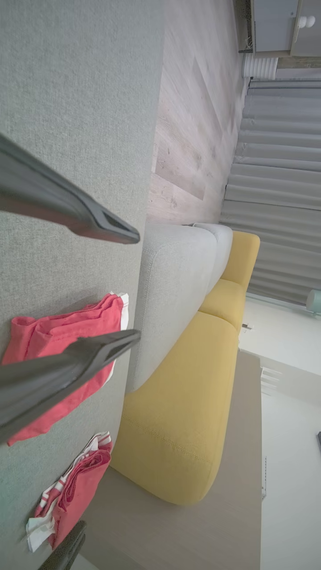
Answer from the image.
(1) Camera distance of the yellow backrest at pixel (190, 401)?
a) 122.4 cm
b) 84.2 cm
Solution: b)
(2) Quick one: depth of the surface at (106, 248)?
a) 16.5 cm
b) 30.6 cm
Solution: b)
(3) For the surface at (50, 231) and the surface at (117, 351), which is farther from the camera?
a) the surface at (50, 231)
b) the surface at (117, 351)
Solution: a)
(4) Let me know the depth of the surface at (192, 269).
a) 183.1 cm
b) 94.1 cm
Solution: b)
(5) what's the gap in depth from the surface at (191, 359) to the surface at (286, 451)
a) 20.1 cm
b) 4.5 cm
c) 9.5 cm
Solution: a)
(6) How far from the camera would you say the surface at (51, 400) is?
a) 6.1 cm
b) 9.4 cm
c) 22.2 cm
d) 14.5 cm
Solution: a)
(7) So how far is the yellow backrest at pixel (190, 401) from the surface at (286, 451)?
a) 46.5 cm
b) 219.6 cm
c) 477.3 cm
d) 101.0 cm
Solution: d)
